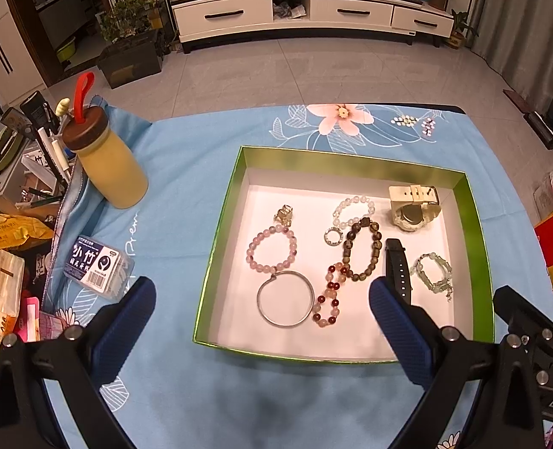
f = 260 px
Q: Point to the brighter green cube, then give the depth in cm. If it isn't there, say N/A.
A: N/A
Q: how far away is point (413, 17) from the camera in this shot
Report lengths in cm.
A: About 121.5 cm
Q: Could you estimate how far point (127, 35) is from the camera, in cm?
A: About 116.6 cm
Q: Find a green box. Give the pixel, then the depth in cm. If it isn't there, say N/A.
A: (346, 156), 26.5 cm
